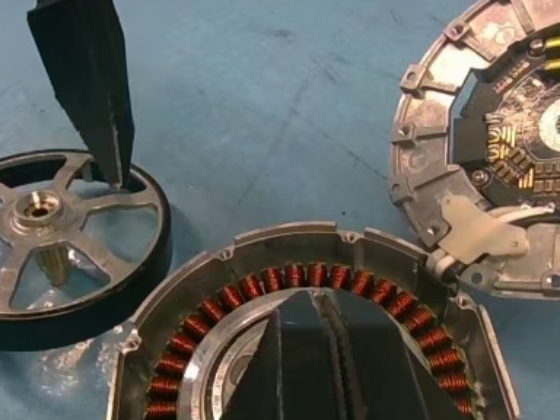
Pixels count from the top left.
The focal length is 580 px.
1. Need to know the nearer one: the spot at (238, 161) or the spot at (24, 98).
The spot at (238, 161).
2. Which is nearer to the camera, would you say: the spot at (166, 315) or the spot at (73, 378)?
The spot at (166, 315).
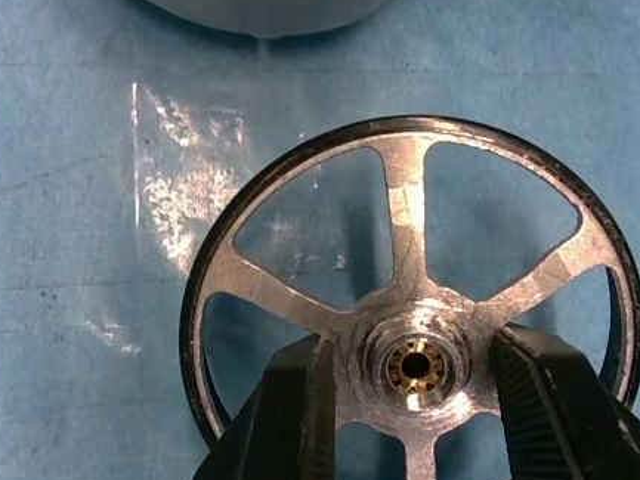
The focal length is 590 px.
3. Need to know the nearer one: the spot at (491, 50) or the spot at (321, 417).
The spot at (321, 417).
